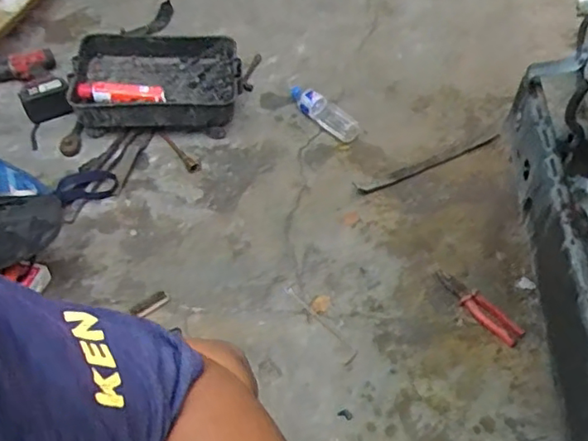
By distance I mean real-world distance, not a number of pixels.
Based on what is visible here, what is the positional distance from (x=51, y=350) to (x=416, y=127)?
1280mm

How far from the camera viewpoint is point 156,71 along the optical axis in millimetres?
1497

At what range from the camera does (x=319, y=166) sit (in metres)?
1.35

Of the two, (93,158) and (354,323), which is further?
(93,158)

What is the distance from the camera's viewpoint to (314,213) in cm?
126.7

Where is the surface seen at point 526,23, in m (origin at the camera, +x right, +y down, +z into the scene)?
(0.681, -0.578, 1.699)

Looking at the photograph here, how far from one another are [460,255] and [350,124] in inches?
16.25

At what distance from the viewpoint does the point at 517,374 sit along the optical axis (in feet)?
3.43

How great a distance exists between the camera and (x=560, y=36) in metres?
1.71

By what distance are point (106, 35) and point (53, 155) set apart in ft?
1.28

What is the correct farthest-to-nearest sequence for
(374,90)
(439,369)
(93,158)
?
(374,90), (93,158), (439,369)

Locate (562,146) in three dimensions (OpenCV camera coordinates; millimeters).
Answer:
(404, -112, 872)

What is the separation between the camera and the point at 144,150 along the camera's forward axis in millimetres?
1394

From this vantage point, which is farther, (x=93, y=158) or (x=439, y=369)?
(x=93, y=158)

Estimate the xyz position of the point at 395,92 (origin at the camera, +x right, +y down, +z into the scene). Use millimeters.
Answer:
(272, -344, 1551)

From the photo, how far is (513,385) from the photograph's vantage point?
103.4 cm

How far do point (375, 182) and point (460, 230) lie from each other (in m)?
0.22

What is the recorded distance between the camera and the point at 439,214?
1300 millimetres

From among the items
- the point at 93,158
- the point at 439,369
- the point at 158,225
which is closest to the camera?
the point at 439,369

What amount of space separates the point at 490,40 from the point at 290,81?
0.61 metres

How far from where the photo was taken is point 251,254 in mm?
1185

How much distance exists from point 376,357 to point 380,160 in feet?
1.65
